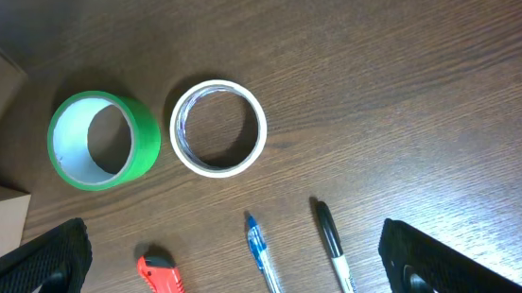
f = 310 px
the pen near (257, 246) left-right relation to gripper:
Right
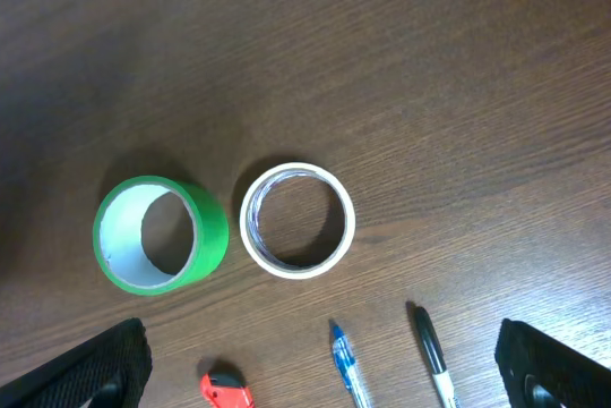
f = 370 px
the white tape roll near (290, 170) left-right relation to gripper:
Left
